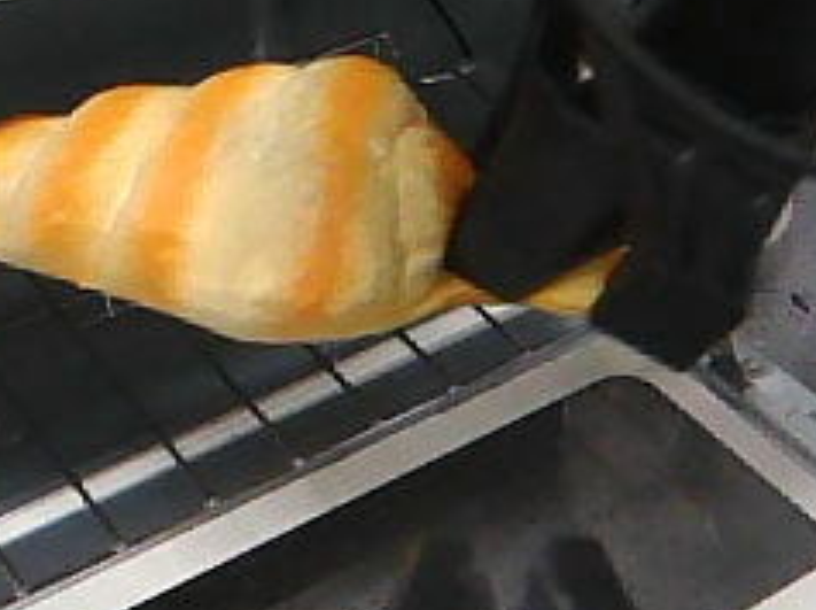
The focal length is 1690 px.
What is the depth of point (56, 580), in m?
0.409
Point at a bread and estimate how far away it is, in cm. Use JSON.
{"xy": [270, 198], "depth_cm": 33.9}
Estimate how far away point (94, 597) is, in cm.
40.9
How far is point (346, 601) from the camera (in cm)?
45.8
